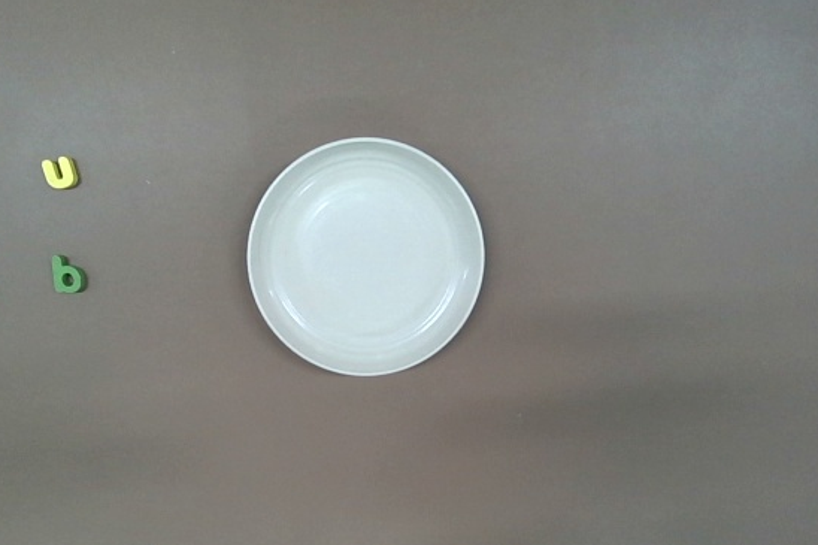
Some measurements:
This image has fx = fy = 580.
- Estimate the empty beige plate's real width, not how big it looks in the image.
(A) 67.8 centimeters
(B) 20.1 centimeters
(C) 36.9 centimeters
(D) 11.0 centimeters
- B
